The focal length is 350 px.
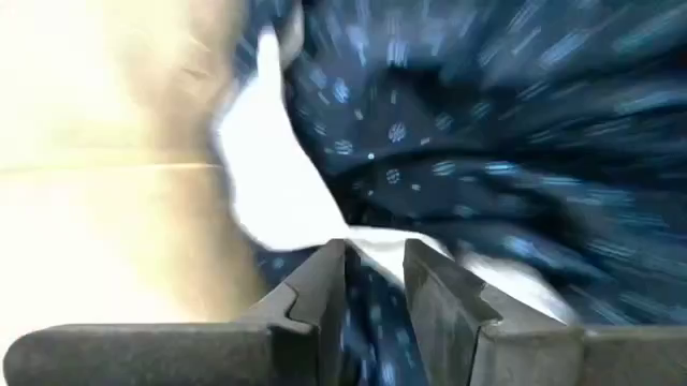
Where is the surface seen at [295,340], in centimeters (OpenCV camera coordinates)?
(-0.6, 1.7, 4.2)

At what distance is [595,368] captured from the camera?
1.44 inches

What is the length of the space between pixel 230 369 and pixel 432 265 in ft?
0.192

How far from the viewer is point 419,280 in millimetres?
88

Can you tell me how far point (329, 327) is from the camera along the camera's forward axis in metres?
0.070

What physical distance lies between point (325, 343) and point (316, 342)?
0.039 feet

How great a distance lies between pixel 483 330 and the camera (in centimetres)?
5.8

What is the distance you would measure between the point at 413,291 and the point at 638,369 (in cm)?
5.7

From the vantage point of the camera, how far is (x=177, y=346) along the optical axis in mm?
34

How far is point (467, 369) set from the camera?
0.064m

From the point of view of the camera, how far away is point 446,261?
0.286 ft

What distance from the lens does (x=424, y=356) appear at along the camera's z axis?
86 millimetres

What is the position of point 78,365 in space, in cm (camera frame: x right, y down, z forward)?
(-2.7, 1.7, 3.4)

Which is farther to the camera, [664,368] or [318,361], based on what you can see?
[318,361]

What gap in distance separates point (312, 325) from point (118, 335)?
2.9 cm

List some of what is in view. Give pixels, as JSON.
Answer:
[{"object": "navy shirt", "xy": [484, 139]}]
